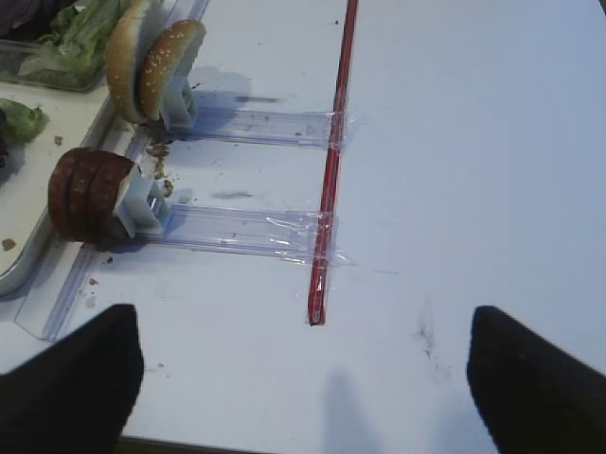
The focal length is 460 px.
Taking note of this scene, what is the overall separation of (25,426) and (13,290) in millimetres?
266

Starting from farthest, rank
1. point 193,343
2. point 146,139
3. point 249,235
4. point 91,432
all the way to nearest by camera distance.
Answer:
point 146,139
point 249,235
point 193,343
point 91,432

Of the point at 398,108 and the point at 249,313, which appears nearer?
the point at 249,313

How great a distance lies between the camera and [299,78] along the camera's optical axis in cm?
41.9

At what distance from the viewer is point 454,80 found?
16.19 inches

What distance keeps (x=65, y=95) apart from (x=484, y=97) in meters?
0.358

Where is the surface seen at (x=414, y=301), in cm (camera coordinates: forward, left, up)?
(29.2, -6.8, -5.6)

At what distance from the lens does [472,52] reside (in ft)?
1.421

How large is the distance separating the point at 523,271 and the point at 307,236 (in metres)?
0.143

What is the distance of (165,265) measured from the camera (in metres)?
0.310

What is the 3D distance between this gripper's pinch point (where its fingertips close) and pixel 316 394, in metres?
0.156

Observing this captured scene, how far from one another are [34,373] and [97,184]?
215 mm

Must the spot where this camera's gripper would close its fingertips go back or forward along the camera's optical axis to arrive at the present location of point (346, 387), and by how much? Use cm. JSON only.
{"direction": "forward", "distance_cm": 14.2}

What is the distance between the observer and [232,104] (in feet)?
1.320

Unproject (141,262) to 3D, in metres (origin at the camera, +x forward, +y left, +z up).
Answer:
(0.311, 0.110, -0.033)

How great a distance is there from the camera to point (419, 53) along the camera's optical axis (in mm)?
433

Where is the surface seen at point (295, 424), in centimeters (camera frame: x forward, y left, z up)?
(25.1, 0.5, -11.4)

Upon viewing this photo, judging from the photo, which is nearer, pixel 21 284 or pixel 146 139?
pixel 21 284

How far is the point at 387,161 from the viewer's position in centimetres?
35.8

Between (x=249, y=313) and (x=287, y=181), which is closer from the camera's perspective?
(x=249, y=313)

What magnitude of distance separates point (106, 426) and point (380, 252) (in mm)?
231

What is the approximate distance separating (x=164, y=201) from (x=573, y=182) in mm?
297

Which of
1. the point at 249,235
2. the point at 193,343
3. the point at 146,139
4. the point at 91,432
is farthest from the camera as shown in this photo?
the point at 146,139

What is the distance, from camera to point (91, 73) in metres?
0.390

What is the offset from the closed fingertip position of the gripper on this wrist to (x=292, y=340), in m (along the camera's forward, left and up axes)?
(0.158, 0.008, -0.044)

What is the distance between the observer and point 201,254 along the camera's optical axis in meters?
0.314

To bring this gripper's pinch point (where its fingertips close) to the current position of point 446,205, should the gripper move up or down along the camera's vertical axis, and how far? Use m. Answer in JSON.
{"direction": "up", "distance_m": 0.038}
